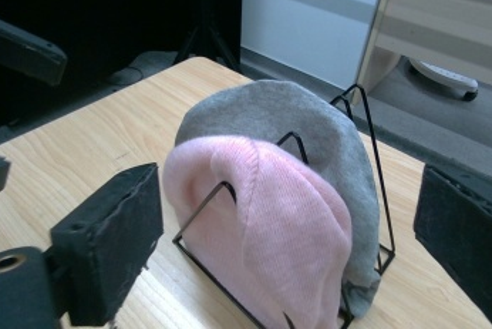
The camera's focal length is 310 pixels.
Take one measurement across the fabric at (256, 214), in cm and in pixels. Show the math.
Real size ≈ 14.9 cm
Edges: (184, 142), (339, 297)
Size in the image = √((339 − 184)² + (297 − 142)²) = 219 px
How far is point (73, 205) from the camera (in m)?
0.376
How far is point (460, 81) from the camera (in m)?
1.575
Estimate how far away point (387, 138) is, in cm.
138.1
